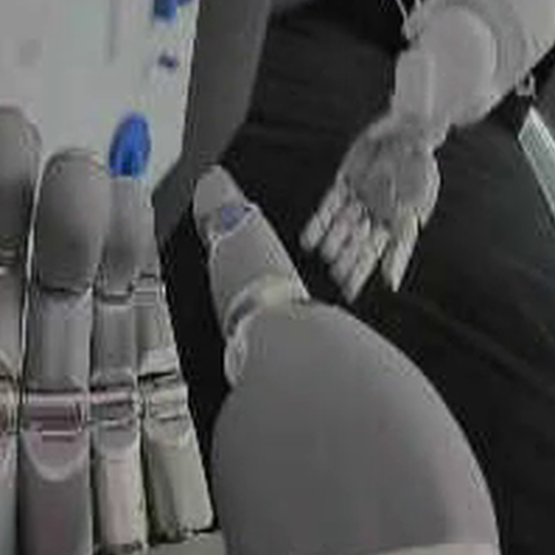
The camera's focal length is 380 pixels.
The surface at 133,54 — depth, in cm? 27.4
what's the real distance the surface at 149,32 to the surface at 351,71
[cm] 255.1
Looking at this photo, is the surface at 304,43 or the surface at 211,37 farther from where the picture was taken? surface at 304,43
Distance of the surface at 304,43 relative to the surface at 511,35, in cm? 249.0
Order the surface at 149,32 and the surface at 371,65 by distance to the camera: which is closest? surface at 149,32
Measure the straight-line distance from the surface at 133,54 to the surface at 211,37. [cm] 22.2
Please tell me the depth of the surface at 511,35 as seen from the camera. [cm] 33.8
